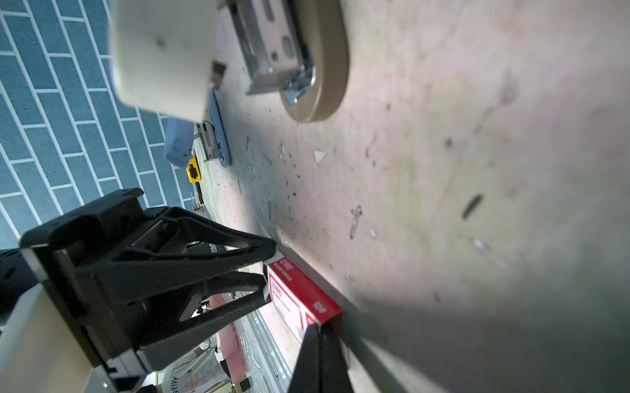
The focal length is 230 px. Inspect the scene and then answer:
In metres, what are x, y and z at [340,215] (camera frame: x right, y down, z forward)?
(0.009, 0.006, 0.078)

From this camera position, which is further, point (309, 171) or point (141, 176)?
point (141, 176)

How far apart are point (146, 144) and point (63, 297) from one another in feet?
2.06

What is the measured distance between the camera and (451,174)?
0.04 metres

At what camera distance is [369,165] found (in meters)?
0.06

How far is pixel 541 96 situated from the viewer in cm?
3.1

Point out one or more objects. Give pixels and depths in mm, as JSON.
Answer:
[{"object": "blue stapler", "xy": [216, 138], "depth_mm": 199}, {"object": "red box", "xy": [302, 295], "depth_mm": 98}]

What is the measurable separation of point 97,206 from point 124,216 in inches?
0.48

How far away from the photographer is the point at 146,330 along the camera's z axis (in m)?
0.12

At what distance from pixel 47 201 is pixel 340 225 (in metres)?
0.77

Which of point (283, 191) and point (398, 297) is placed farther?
point (283, 191)

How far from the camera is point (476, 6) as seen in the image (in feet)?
0.12

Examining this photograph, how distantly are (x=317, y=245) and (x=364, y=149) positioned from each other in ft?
0.16

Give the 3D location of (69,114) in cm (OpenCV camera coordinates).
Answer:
(-54.4, -17.1, 52.6)

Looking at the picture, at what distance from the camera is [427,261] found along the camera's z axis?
2.06 inches

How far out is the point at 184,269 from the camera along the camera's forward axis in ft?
0.36

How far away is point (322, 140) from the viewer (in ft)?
0.25

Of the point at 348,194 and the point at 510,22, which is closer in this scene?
the point at 510,22
